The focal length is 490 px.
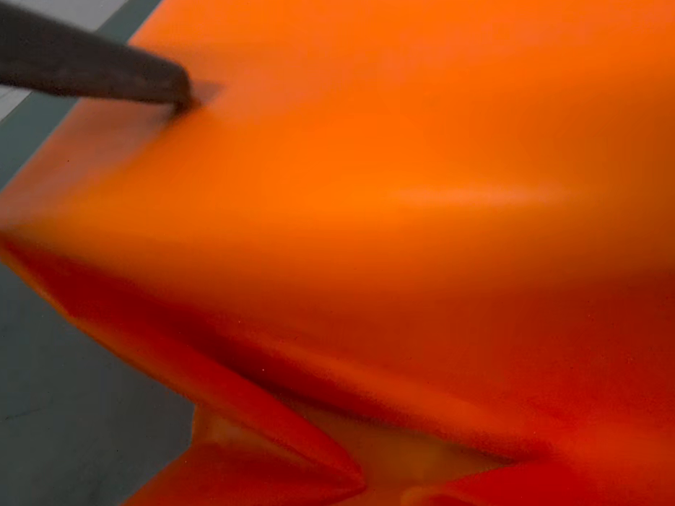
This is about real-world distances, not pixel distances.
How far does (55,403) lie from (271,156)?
169 mm

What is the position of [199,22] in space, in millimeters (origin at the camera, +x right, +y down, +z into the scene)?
(-28, -44, 104)

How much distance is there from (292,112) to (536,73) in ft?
0.118

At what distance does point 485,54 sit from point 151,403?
0.149 meters

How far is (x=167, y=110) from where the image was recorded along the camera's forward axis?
0.090 metres

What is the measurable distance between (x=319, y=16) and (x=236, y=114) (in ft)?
0.076

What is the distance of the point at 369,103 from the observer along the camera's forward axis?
0.069 metres

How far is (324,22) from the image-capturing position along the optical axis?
0.283 feet

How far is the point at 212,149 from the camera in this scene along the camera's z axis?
0.079 meters

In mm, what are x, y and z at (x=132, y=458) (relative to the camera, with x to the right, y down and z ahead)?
(-64, 61, 155)

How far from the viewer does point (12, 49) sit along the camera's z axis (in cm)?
6.7

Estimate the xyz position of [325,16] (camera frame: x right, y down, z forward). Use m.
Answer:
(-0.002, -0.038, 0.087)

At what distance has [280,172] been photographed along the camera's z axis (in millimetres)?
70

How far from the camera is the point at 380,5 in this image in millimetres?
81

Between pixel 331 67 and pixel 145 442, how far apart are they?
0.130m

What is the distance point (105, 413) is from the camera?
0.174m

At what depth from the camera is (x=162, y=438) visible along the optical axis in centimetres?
15.4
